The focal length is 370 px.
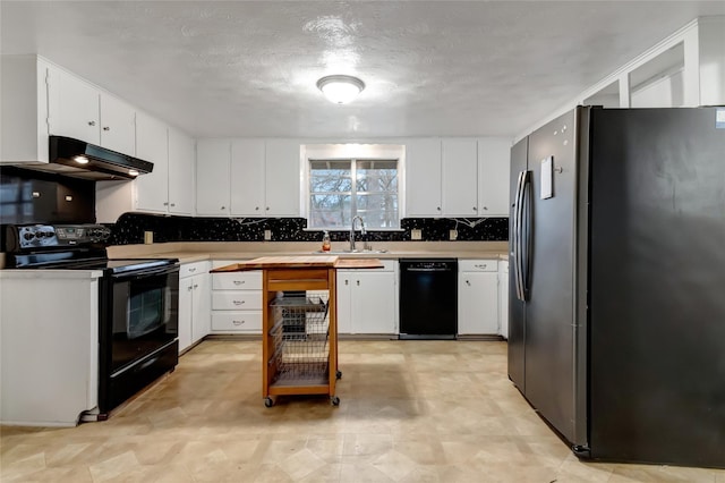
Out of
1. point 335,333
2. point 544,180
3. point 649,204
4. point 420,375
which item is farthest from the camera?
point 420,375

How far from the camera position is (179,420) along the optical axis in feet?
7.41

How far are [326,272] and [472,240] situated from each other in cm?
264

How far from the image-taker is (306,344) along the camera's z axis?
3080 mm

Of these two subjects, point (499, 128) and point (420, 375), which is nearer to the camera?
point (420, 375)

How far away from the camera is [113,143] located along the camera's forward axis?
9.43 feet

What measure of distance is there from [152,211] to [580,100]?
387cm

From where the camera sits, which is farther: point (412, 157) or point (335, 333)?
point (412, 157)

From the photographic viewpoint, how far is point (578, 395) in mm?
1845

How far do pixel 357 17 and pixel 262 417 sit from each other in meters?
2.34

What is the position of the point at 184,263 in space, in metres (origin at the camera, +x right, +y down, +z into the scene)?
(-1.66, 0.21, 3.42)

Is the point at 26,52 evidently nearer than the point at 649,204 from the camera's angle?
No

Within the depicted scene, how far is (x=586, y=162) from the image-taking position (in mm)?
1804

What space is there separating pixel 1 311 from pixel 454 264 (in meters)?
3.57

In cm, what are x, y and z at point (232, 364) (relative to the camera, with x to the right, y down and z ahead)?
(-114, 108, 324)

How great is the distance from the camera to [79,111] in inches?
99.4

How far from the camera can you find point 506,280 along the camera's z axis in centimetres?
379

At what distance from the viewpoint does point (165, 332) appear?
289cm

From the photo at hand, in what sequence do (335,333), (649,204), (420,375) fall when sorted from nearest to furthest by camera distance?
(649,204) < (335,333) < (420,375)

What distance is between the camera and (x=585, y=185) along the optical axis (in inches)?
71.4

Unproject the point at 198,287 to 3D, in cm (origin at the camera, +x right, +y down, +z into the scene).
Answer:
(-166, 46, 372)

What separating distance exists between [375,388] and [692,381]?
1815 millimetres

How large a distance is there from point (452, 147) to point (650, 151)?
2.58m
